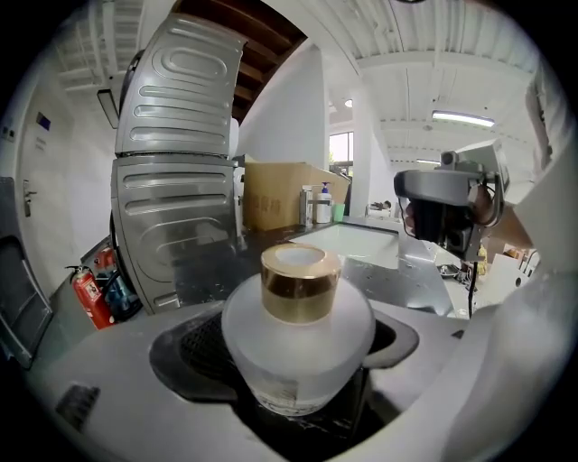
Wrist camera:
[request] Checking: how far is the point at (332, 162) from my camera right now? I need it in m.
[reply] 4.86
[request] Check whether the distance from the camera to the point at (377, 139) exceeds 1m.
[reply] Yep.
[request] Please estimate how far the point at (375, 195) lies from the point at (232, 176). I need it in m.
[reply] 6.33
